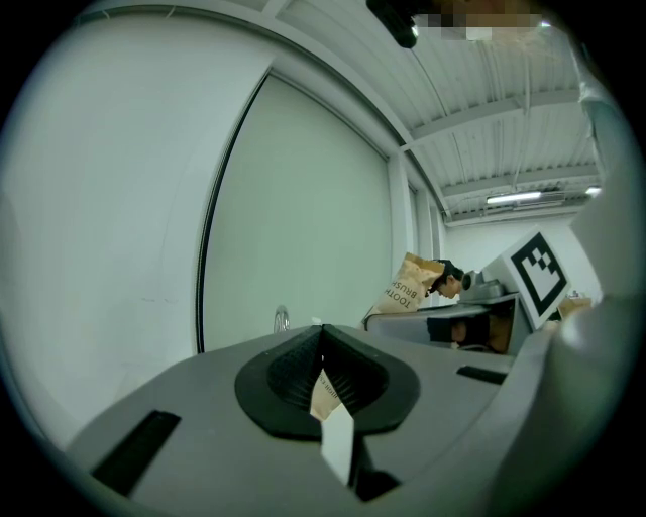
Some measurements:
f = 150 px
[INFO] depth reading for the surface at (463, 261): 116.2 inches.
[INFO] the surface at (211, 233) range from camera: 19.5 inches.
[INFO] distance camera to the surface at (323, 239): 33.0 inches.
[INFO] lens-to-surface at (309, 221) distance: 30.9 inches.
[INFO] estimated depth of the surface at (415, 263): 5.8 inches.
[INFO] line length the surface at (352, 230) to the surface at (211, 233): 31.9 inches.
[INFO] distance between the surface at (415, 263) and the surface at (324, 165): 37.3 inches.
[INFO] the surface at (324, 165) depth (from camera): 34.8 inches.
